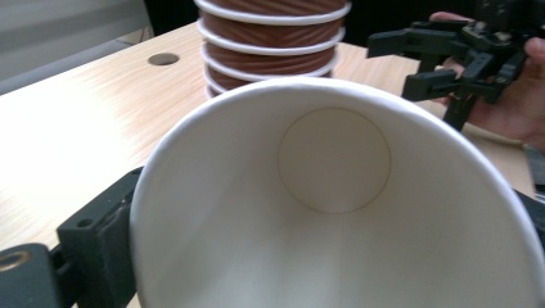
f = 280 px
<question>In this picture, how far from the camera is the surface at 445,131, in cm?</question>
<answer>4.7 cm</answer>
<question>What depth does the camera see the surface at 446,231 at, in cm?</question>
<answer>6.8 cm</answer>
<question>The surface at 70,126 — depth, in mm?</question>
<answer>316 mm</answer>
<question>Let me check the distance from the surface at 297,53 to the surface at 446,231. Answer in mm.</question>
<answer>108 mm</answer>
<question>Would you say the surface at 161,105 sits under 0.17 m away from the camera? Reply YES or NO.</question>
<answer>NO</answer>
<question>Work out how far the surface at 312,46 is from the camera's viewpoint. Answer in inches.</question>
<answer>5.8 in</answer>
